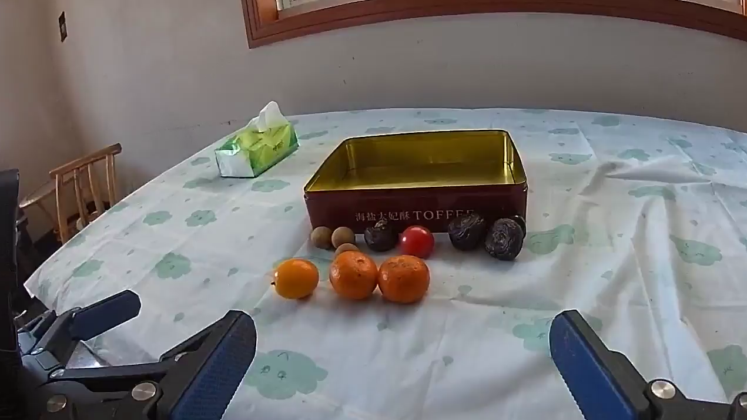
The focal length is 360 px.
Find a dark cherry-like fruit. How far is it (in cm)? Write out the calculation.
Location: (503, 238)
Opposite edges: (496, 257), (514, 220)
Size in the image = √((514 − 496)² + (257 − 220)²) = 41 px
Actual size ≈ 3.7 cm
Depth = focal length × actual size / size in the image = 360 × 3.7 / 41 = 32.5 cm
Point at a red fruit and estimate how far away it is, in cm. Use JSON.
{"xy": [415, 238], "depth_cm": 33.2}
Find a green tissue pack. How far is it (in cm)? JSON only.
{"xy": [268, 138], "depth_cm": 60.5}
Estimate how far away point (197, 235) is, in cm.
42.5
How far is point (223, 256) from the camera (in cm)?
37.7
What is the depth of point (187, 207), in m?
0.514
